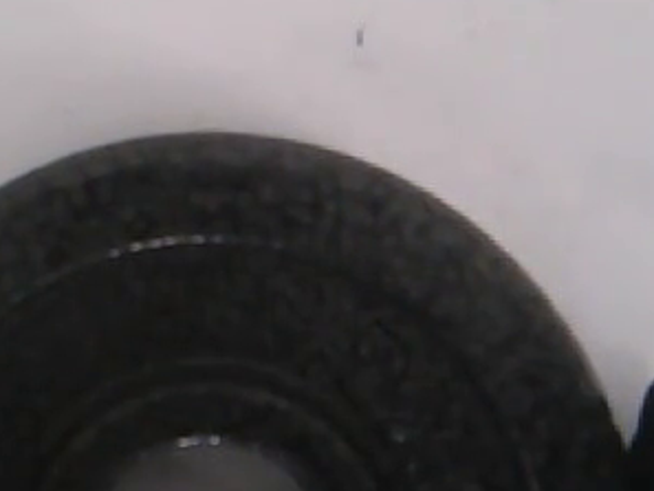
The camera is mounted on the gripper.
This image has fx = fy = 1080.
Next, the distance between the surface at x=397, y=331 and the black plate at pixel x=208, y=258. I need it in cm.
1.9 cm.
At what distance from the camera does the black plate at pixel x=208, y=258 appear, in cm?
10.2 cm.
Looking at this photo, what's the depth of the surface at x=236, y=454, in cm?
10.0 cm.
If you measured from the camera, would the surface at x=549, y=214 or the surface at x=56, y=465 be closer?
The surface at x=56, y=465.
Work out how far the surface at x=366, y=417 is from the camera's viewpoint. I need it in cm.
10.5 cm.
In the actual world, the surface at x=366, y=417 is how far from the surface at x=236, y=454, in cm?
1.3 cm.
For the surface at x=589, y=89 and the surface at x=397, y=331, which is farther from the camera?
The surface at x=589, y=89.
Depth to the surface at x=622, y=333, please. I need it in cm.
12.9 cm.
